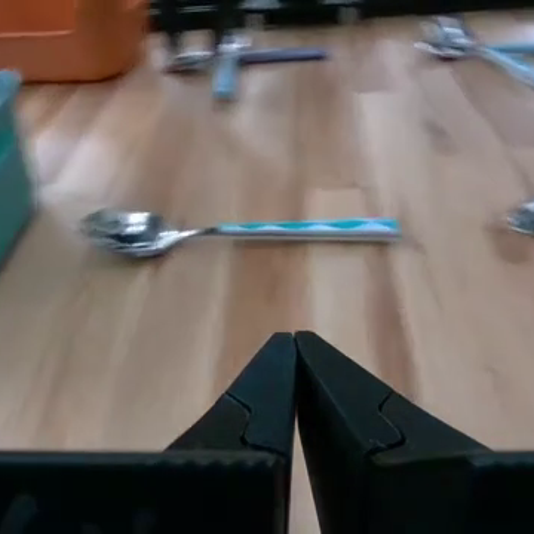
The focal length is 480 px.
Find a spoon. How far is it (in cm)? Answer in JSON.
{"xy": [137, 235], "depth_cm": 27.0}
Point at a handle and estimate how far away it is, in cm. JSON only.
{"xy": [334, 229], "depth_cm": 26.9}
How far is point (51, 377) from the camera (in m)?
0.220
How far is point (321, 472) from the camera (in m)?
0.081
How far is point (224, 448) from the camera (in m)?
0.057
